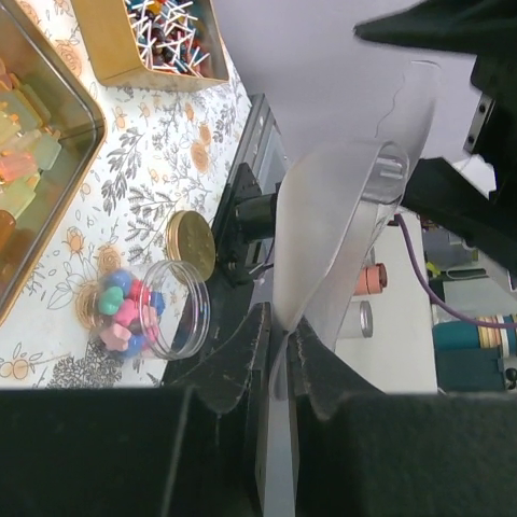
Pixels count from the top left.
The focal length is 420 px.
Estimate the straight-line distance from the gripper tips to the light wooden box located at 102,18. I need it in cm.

Measured from the fingertips, the light wooden box located at 102,18 is 34.0 centimetres away.

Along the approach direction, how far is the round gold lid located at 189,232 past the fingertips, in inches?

The forward offset of the round gold lid located at 189,232 from the gripper's fingertips along the gripper's axis is 9.5 inches.

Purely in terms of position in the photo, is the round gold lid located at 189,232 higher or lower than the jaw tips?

In the photo, the round gold lid located at 189,232 appears higher than the jaw tips.

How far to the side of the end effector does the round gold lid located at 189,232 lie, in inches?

The left/right displacement of the round gold lid located at 189,232 relative to the tool tip is 4.1 inches to the left.

